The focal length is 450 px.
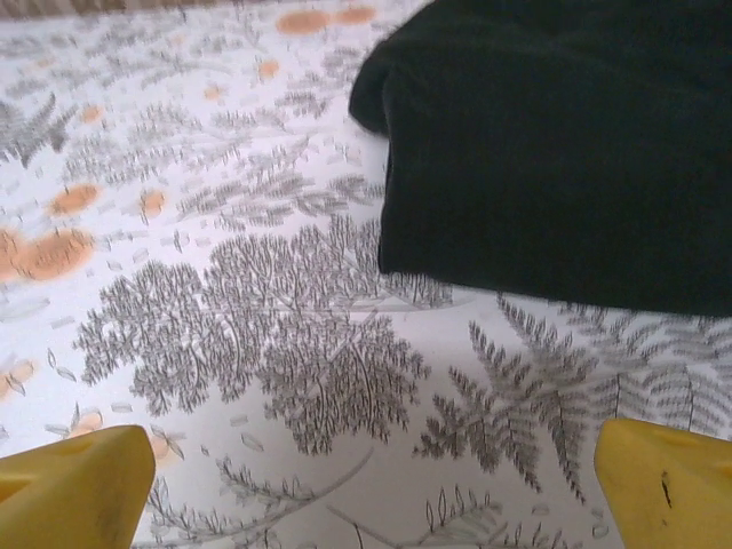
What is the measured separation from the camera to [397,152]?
0.516 ft

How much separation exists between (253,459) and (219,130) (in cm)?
19.1

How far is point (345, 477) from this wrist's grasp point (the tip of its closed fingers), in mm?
60

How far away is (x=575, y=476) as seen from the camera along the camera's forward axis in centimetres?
13.9

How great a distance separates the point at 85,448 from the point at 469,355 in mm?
124

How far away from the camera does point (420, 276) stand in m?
0.188

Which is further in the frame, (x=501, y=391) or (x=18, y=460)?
(x=501, y=391)

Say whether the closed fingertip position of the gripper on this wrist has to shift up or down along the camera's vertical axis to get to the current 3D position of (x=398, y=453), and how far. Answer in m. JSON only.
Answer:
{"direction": "down", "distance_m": 0.024}

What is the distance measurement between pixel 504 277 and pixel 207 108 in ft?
0.703

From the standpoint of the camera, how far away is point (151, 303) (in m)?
0.191

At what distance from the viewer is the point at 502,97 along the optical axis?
6.16 inches

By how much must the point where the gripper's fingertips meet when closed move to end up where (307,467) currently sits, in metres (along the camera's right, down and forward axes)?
(-0.022, 0.028, 0.053)

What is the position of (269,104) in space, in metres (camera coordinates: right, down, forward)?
(-0.062, -0.105, 0.275)

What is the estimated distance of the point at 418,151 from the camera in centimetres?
15.7

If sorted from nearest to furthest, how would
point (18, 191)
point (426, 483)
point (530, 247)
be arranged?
point (426, 483) → point (530, 247) → point (18, 191)

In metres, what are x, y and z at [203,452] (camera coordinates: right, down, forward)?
(-0.057, 0.061, 0.152)

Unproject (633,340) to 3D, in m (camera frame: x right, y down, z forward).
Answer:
(0.098, 0.025, 0.165)

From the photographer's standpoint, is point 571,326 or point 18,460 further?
point 571,326

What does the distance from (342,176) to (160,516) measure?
0.538 ft

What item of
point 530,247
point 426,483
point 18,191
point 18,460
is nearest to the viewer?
point 18,460

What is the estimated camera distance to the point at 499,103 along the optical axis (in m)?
0.156

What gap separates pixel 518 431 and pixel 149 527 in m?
0.123

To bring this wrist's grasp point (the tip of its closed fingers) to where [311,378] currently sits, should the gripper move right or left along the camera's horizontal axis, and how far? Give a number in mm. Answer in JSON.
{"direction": "left", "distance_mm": 23}

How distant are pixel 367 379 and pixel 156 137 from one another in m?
0.200

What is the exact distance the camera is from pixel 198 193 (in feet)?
0.757

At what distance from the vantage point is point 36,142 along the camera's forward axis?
0.270 m
